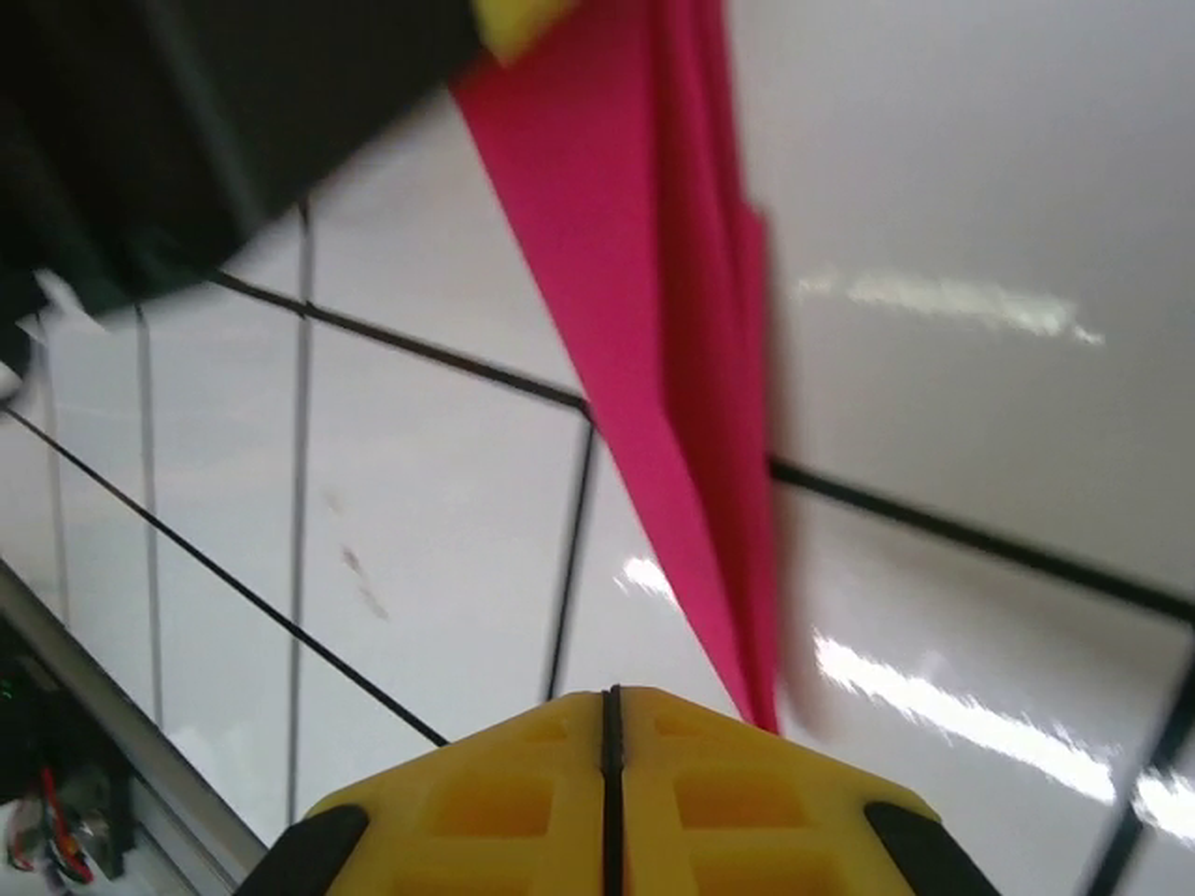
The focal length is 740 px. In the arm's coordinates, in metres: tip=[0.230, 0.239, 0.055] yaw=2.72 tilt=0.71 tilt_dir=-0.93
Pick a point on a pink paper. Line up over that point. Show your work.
Pink paper: pixel (604, 135)
Going straight down, the gripper lands at: (762, 625)
Error right in the image ≈ -0.029 m
Error up in the image ≈ 0.084 m
Image right, in the arm's axes = (cos(yaw), sin(yaw)) = (cos(2.72), sin(2.72)) = (-0.912, 0.409)
Image up, in the arm's axes = (-sin(yaw), cos(yaw)) = (-0.409, -0.912)
Move = error right × image right + error up × image up = -0.029 × (-0.912, 0.409) + 0.084 × (-0.409, -0.912) = (-0.008, -0.088) m
New position = tip + move = (0.230, 0.239) + (-0.008, -0.088) = (0.222, 0.151) m
Distance to move = √((-0.008)² + (-0.088)²) = 0.088 m
Already lined up (within 0.02 m)? 0.088 ≥ 0.02, so no
